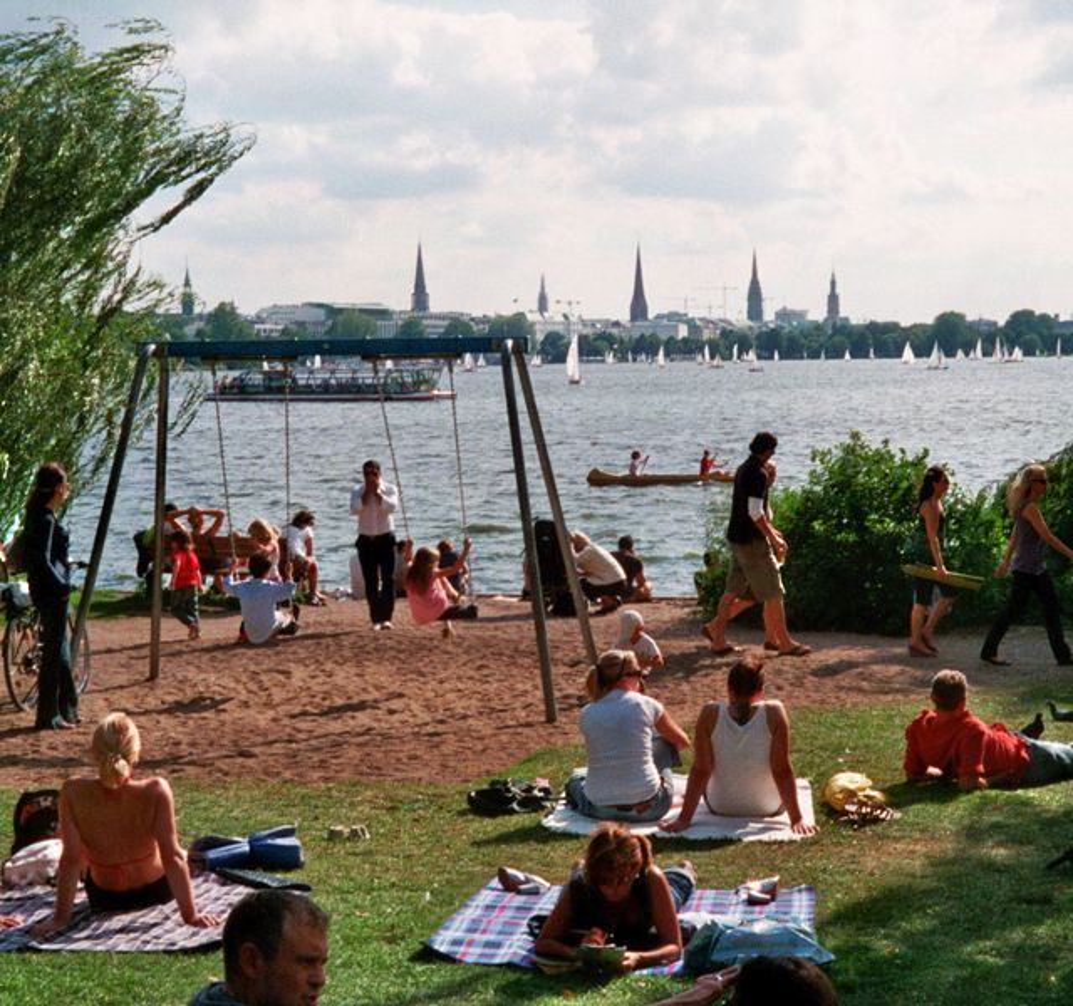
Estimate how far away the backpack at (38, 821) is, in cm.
934.4
